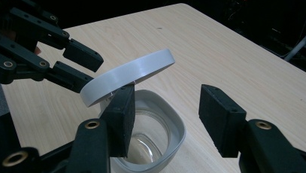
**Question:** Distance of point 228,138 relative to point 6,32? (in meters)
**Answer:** About 0.207 m

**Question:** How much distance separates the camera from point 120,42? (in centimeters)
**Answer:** About 40.4 cm

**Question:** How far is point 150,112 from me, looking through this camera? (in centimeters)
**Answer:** About 18.7 cm

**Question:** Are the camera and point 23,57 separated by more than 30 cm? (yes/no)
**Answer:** No

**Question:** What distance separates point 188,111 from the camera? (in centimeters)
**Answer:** About 29.5 cm

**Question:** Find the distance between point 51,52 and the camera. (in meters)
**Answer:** About 0.347 m

